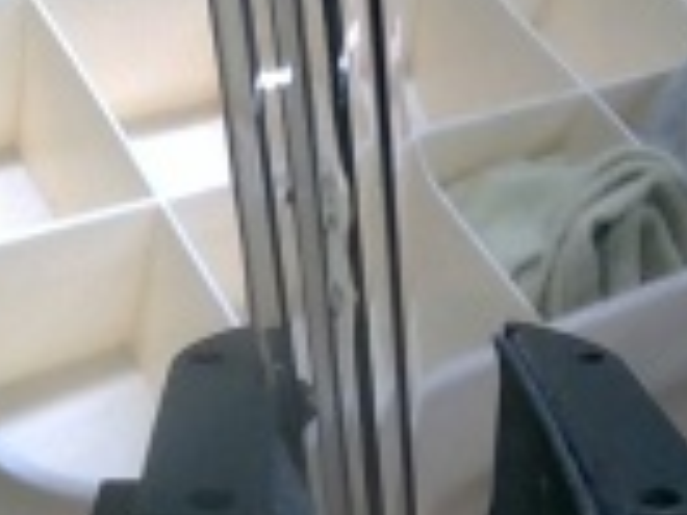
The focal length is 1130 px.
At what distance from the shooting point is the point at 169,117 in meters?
0.29

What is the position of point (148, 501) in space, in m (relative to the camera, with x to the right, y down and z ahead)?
(-0.014, 0.017, 0.077)

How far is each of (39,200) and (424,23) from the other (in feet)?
0.39

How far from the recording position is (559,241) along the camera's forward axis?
0.732 ft

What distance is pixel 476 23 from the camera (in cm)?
29.7

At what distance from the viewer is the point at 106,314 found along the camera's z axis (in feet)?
0.75

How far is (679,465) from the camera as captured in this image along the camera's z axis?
81mm

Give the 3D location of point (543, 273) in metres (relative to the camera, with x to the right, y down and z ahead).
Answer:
(0.039, 0.003, 0.222)

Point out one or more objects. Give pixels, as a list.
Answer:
- lid (325, 117)

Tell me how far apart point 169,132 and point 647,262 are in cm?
12.9

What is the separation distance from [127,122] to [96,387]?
3.25 inches

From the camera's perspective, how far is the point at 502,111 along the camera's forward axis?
0.26 metres

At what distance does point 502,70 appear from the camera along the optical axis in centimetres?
29.4

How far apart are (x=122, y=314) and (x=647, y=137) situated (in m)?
0.14

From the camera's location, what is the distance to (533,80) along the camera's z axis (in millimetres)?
286
